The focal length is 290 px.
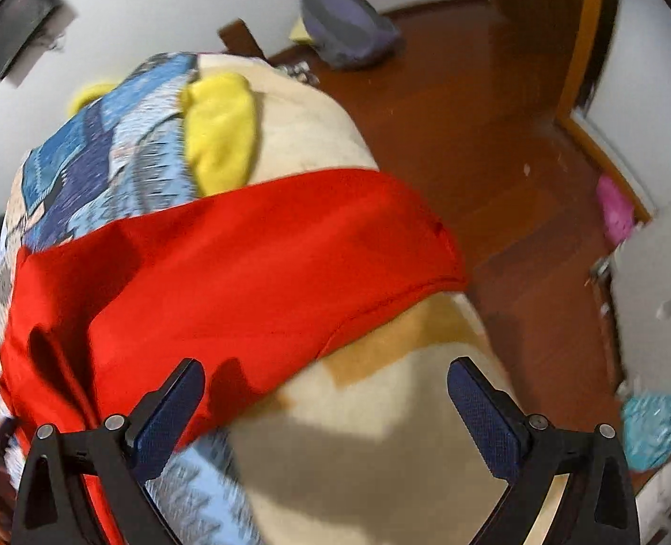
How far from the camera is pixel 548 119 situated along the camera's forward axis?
2.335ft

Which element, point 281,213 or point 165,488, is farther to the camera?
point 281,213

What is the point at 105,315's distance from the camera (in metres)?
0.144

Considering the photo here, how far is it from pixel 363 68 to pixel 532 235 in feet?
2.897

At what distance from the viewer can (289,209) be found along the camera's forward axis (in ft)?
0.653

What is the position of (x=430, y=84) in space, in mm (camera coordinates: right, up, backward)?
(354, 684, -863)

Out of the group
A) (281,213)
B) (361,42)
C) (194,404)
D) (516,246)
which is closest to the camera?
(194,404)

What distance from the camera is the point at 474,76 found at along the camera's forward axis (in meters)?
0.843

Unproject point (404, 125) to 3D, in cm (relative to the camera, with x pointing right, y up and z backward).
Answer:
(22.1, 46.5, -82.4)

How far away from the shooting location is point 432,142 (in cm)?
78.2

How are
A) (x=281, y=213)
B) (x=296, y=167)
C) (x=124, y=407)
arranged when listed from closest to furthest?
(x=124, y=407) → (x=281, y=213) → (x=296, y=167)

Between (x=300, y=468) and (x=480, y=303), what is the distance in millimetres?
622

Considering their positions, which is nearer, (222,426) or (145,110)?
(222,426)

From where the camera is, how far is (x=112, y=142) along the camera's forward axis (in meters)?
0.261

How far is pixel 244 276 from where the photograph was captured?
0.159m

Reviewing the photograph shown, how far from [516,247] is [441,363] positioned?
64.8 cm

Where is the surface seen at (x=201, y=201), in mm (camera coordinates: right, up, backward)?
(-100, 53, -198)

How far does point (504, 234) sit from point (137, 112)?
2.563 feet

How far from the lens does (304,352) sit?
4.97 inches

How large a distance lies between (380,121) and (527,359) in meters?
0.806

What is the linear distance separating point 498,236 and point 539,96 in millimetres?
696

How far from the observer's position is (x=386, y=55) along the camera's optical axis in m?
0.960
